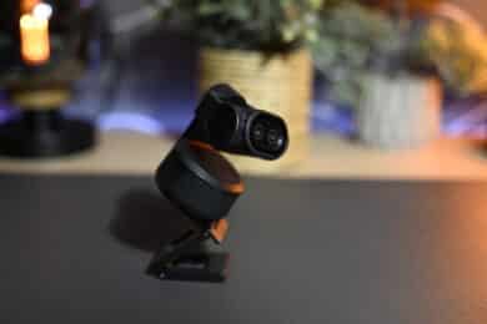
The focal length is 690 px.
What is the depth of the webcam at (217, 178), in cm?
41.1
